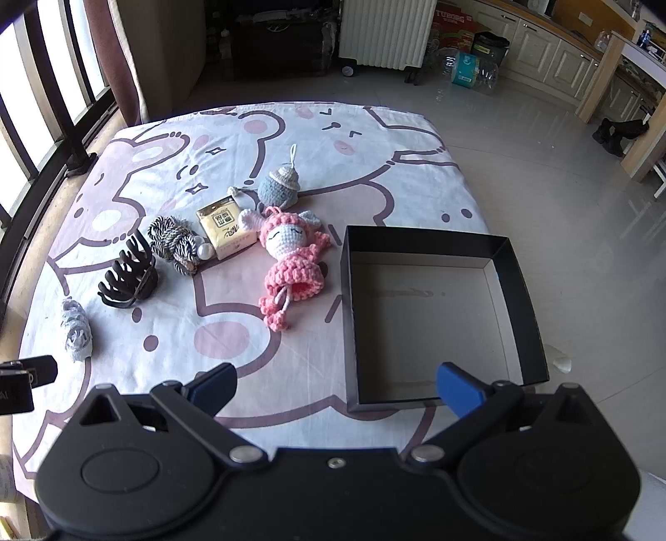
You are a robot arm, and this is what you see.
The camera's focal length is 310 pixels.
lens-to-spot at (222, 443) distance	57mm.
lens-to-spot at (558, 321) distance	566mm.
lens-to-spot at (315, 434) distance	279mm.
